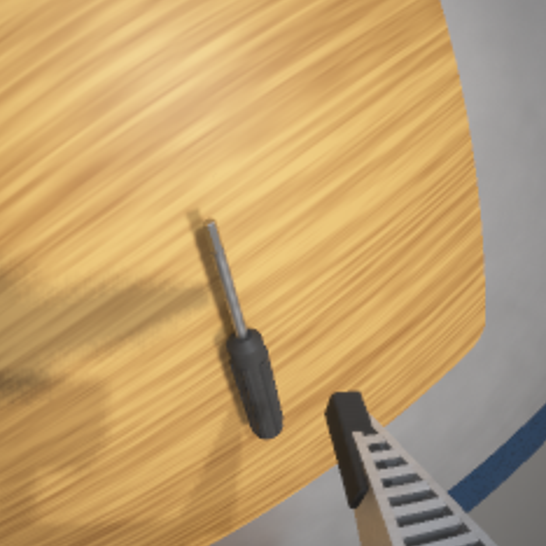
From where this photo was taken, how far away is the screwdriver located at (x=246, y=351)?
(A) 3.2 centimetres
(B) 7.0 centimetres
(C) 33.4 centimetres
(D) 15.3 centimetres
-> D
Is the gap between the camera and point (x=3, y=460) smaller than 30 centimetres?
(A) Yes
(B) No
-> A
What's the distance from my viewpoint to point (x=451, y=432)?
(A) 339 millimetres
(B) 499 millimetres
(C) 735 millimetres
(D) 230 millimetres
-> A
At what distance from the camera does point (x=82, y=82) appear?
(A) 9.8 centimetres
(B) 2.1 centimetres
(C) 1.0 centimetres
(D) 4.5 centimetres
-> A
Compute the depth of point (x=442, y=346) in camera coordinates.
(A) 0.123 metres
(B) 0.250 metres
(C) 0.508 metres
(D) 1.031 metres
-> B
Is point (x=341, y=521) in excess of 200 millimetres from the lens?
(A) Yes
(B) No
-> A
